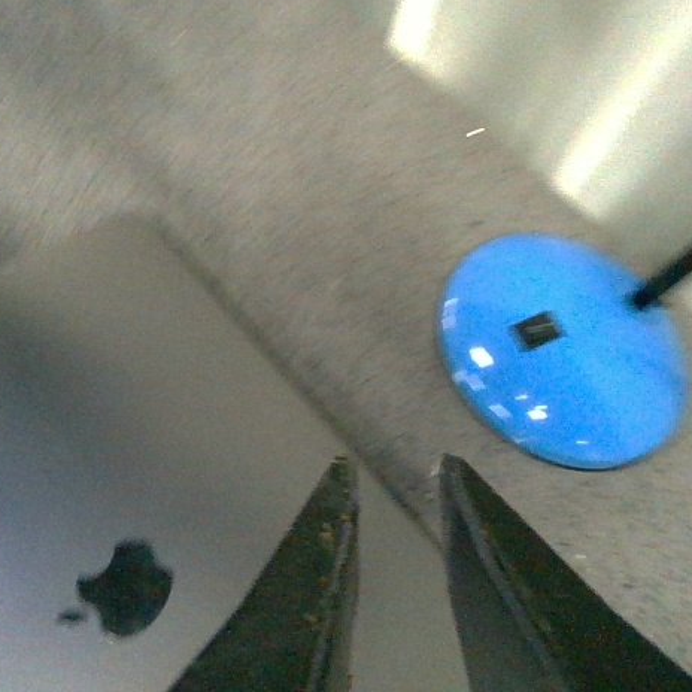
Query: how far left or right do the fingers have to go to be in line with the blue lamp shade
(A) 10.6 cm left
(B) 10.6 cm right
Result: B
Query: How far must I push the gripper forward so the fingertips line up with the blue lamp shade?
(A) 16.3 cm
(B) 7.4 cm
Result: A
